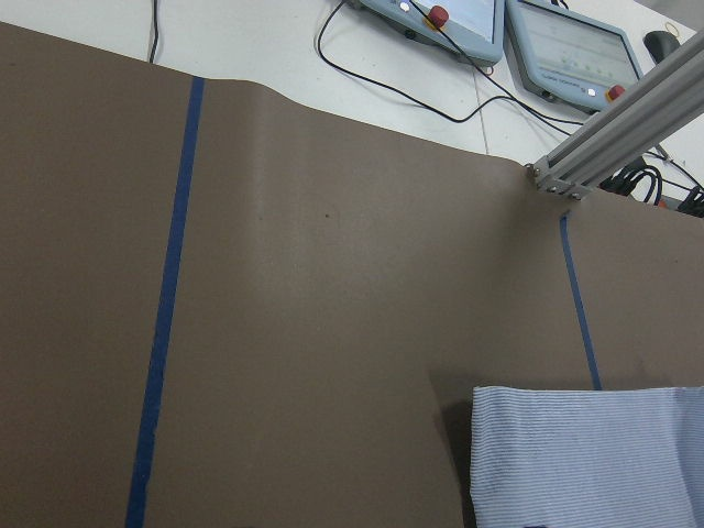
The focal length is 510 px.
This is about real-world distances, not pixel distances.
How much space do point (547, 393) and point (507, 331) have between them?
63 millimetres

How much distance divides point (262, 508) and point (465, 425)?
17.5 cm

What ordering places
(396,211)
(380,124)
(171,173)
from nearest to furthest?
(171,173) < (396,211) < (380,124)

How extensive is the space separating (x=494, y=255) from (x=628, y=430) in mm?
204

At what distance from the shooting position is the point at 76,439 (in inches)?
11.93

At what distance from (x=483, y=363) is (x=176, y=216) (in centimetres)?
28.3

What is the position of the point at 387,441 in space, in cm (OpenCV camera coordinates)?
(2.6, 13.0, 38.2)

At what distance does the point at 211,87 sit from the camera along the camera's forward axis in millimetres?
449

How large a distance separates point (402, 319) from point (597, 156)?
275 millimetres

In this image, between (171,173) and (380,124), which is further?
(380,124)

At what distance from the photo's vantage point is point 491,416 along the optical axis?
402mm

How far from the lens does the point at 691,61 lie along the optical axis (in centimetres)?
42.0

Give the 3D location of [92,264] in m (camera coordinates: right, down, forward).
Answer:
(-0.177, -0.002, 0.348)

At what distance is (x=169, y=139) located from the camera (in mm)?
412

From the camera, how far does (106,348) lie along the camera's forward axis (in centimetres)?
33.0

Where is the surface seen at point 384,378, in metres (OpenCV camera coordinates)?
(0.025, 0.088, 0.403)

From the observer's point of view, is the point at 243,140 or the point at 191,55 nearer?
the point at 243,140

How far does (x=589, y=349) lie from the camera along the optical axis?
50.6 centimetres

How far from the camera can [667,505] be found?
1.501ft

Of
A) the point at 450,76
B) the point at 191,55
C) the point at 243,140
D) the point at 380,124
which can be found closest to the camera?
the point at 243,140

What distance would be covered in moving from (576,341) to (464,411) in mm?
160

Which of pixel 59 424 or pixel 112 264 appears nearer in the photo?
pixel 59 424

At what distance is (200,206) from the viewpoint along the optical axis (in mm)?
399
